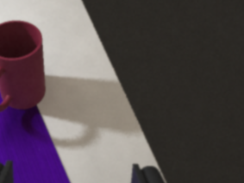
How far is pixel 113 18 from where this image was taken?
1.895 meters

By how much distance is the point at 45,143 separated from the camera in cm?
35.4

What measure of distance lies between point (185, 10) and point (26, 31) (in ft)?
6.282

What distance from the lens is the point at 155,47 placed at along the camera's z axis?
5.899 ft

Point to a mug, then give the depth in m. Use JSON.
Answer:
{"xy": [16, 72], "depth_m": 0.306}

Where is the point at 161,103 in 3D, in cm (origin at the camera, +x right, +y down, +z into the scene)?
(20.7, 6.9, 154.9)

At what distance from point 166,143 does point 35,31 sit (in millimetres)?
1181

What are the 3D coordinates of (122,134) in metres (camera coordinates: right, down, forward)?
(-0.002, 0.061, 0.389)

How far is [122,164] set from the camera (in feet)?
1.194

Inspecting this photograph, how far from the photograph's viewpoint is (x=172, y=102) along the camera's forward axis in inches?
61.81

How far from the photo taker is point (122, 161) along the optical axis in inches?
14.40

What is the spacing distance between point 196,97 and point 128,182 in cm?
133.2

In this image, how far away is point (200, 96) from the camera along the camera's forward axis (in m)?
1.634

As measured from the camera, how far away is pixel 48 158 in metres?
0.344
